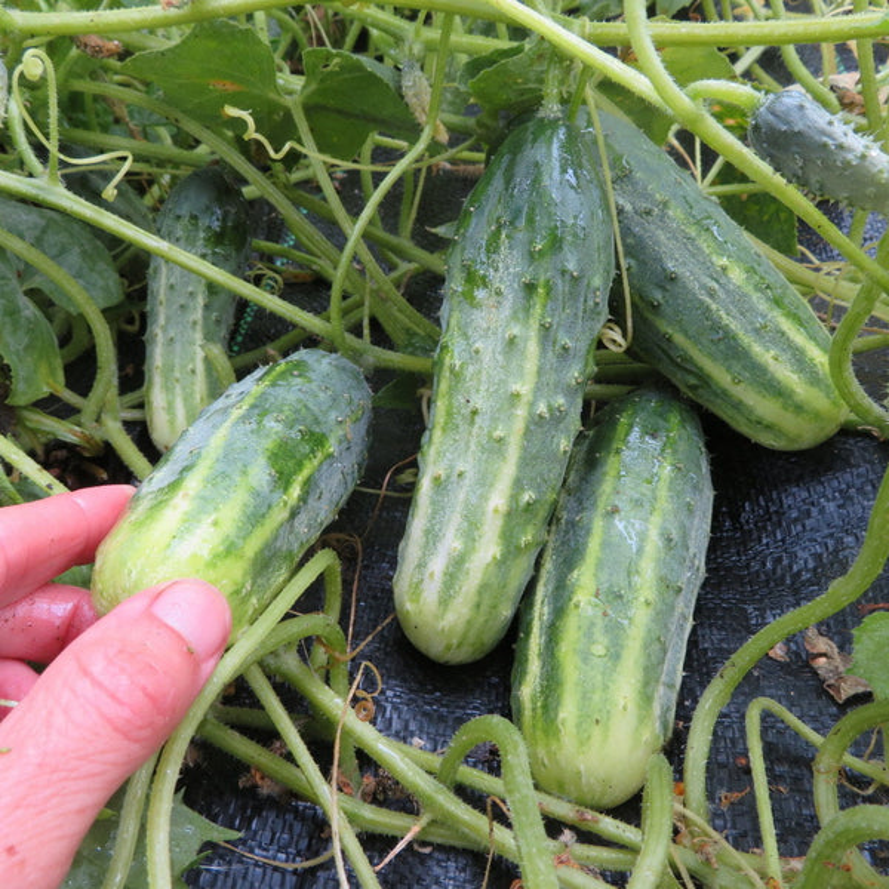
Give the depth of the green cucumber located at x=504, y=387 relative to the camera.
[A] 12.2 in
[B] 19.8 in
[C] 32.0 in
A
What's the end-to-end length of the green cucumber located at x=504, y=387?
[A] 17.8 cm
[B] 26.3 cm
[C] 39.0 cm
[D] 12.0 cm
D
